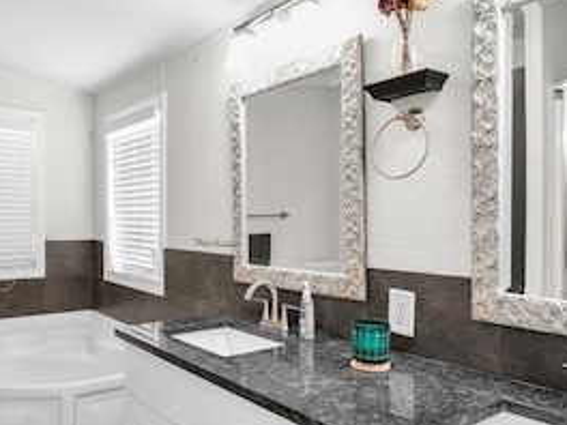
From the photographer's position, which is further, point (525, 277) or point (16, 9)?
point (16, 9)

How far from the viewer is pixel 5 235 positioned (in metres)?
3.48

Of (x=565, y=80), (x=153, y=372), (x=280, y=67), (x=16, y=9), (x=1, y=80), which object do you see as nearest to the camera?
(x=565, y=80)

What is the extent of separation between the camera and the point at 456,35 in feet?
5.40

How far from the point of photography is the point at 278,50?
225cm

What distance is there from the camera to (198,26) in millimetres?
2572

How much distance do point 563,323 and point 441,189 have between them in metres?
0.49

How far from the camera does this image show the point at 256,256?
2.33 meters

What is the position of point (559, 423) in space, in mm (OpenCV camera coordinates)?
(574, 447, 1219)

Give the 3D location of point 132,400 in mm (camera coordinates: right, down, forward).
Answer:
(-574, 699, 1998)

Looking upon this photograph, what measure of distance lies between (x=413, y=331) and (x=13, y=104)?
3025 mm

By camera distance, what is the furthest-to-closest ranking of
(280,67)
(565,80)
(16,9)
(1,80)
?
1. (1,80)
2. (16,9)
3. (280,67)
4. (565,80)

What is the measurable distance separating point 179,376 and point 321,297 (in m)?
0.62

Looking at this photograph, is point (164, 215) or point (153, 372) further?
point (164, 215)

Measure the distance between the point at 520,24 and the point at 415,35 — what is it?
34 centimetres

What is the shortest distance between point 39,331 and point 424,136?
295 centimetres

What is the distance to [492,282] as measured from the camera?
5.00 feet

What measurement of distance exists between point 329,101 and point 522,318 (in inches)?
39.3

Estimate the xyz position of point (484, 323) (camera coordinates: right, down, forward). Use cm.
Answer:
(54, 30, 155)

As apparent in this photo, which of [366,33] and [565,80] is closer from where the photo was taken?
[565,80]

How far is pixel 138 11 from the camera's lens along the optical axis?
248cm

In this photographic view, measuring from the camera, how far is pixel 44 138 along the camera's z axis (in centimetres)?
363

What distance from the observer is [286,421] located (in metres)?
1.31
